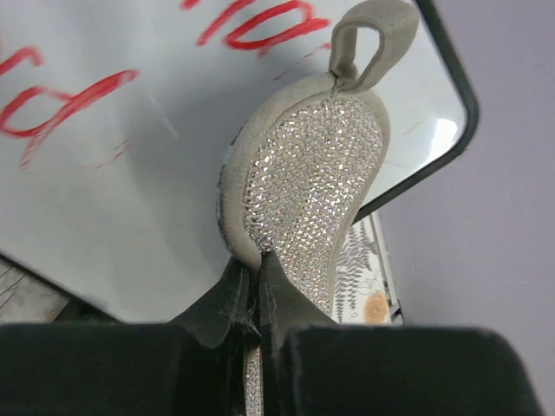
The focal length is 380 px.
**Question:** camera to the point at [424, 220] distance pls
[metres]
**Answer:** 0.44 m

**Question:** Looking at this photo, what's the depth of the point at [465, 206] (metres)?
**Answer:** 0.40 m

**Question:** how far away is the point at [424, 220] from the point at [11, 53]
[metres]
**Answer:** 0.42 m

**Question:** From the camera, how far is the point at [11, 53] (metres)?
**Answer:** 0.12 m

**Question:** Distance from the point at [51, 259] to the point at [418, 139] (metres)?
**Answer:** 0.18 m

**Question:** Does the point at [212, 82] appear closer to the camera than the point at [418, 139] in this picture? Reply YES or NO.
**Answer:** YES

